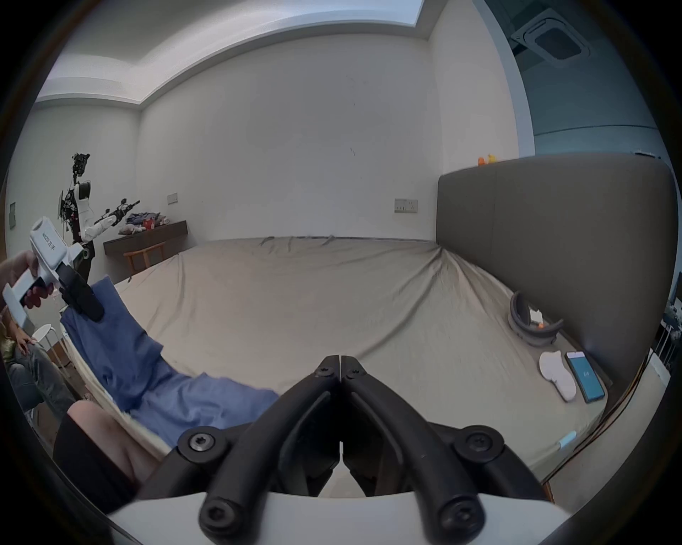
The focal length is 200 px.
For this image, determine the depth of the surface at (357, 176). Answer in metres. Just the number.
1.33
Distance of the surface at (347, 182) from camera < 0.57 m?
no
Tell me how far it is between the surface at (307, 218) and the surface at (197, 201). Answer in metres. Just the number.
1.10
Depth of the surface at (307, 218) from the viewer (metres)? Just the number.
1.47
